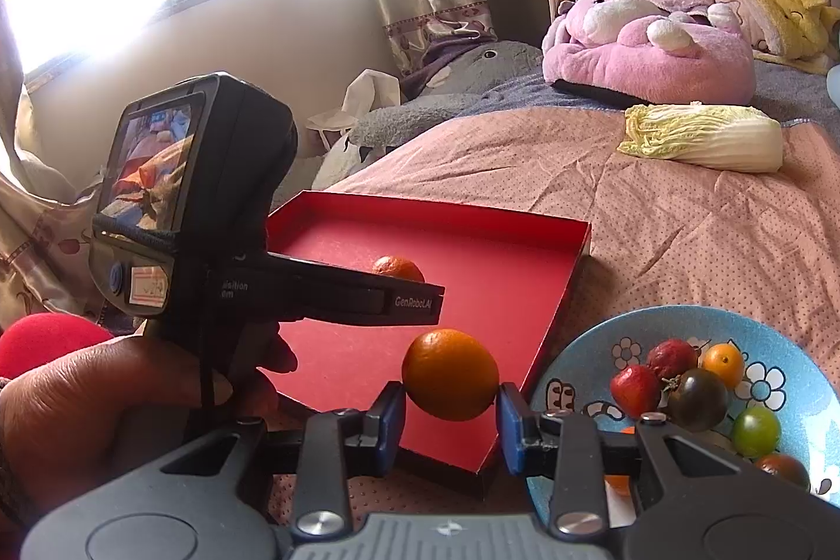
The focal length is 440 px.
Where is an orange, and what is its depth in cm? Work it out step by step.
Location: (450, 373)
Edges: (431, 414), (470, 336)
Apparent size = √((470 - 431)² + (414 - 336)²) = 87 px
Real size ≈ 2.7 cm
Distance = focal length × real size / apparent size = 440 × 2.7 / 87 = 13.7 cm
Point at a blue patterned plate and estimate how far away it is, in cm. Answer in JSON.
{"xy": [782, 379], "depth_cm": 22.3}
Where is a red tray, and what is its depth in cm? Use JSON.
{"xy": [502, 265], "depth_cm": 37.4}
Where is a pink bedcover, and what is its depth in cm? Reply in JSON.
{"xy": [811, 249], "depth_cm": 29.2}
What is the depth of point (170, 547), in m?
0.04
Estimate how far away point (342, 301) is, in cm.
15.6
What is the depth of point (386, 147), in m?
0.97
